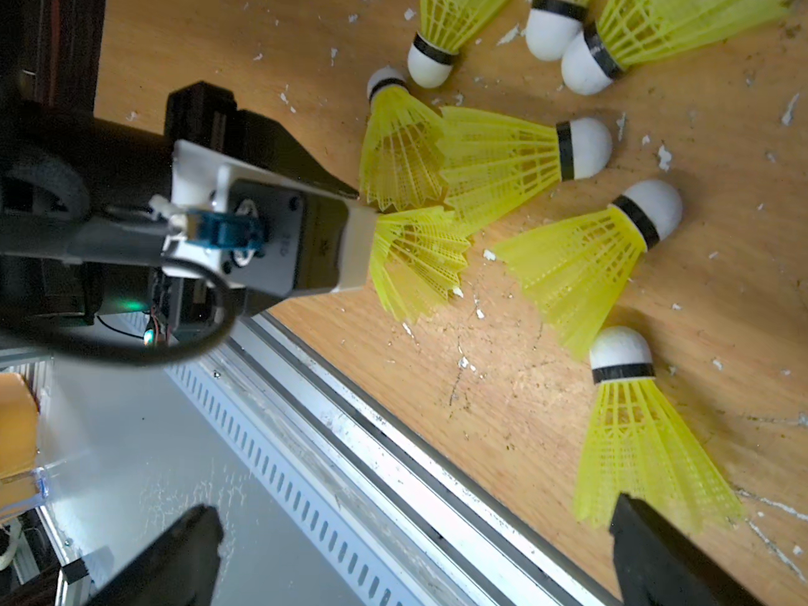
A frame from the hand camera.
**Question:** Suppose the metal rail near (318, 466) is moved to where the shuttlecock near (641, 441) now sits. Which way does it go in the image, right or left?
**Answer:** Right.

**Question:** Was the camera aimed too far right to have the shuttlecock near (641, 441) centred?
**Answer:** No.

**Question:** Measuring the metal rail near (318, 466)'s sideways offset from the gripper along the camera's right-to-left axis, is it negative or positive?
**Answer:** Positive.

